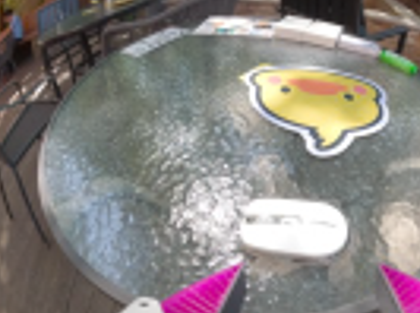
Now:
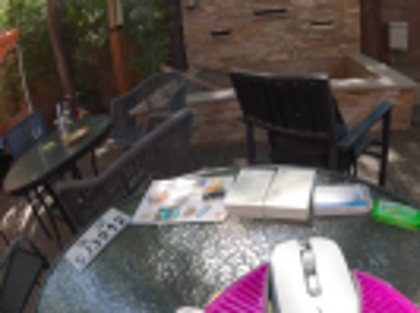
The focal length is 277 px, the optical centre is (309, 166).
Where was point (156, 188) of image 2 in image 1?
[213, 19]
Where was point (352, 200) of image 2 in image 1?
[366, 45]
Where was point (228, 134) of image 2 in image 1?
hidden
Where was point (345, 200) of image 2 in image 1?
[362, 44]
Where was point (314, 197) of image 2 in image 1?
[340, 37]
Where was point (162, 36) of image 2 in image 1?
out of view
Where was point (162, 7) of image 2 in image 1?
out of view
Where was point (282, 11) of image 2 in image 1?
out of view
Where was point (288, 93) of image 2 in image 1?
out of view
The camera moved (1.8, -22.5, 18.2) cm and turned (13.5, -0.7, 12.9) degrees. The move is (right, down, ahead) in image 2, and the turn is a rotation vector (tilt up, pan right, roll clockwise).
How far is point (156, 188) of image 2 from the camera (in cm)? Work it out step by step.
Same point in image 1: (213, 19)
Lens distortion: too large to triangulate
Depth ≈ 56.1 cm
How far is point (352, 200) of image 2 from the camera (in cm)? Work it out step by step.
Same point in image 1: (366, 45)
Lens distortion: too large to triangulate
Depth ≈ 48.3 cm
